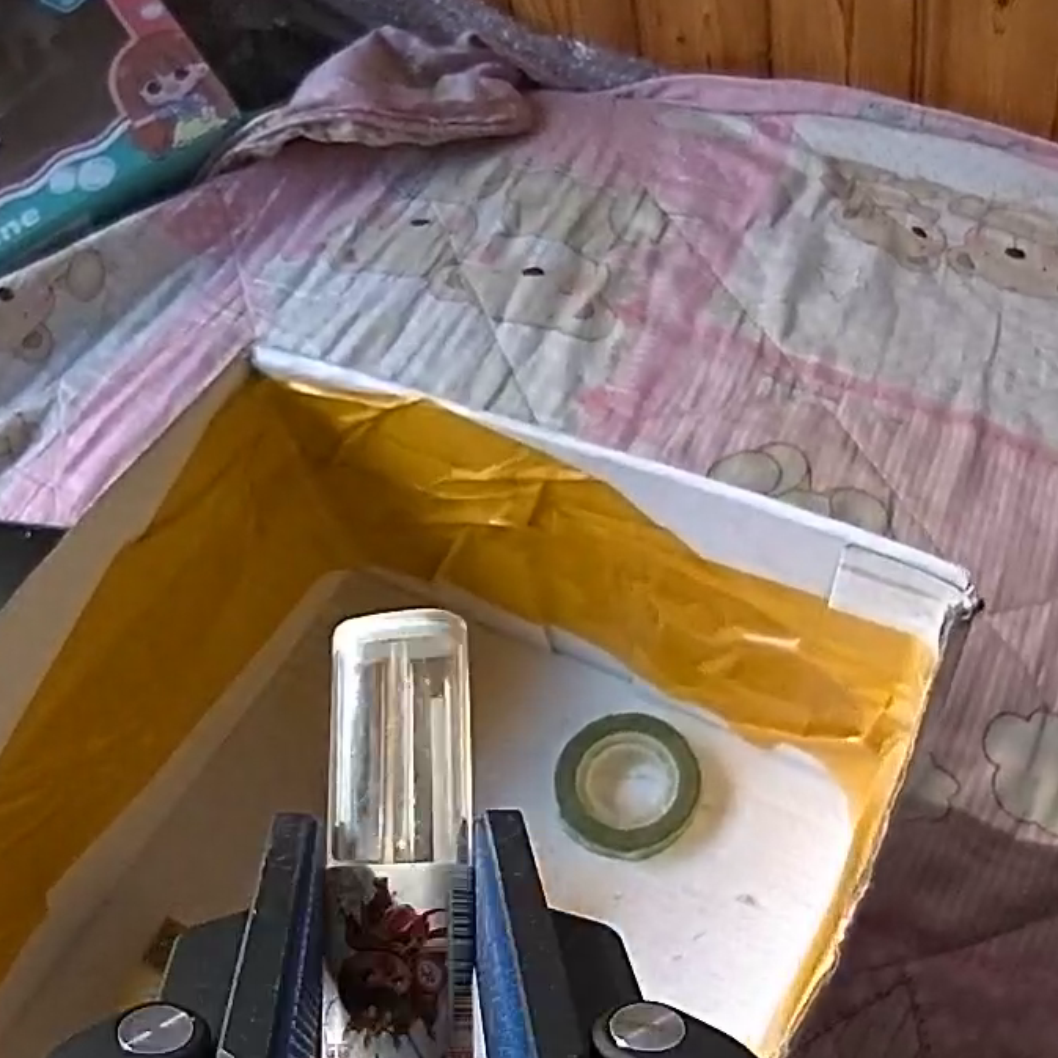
> So if the green tape roll near (x=612, y=753) were to go to where the box near (x=25, y=93) is, what's that move in the camera's left/right, up/down and forward/back?
left by 314 mm, then up by 385 mm, then forward by 240 mm
> Estimate the width of the green tape roll: is it below 20 mm?
nope
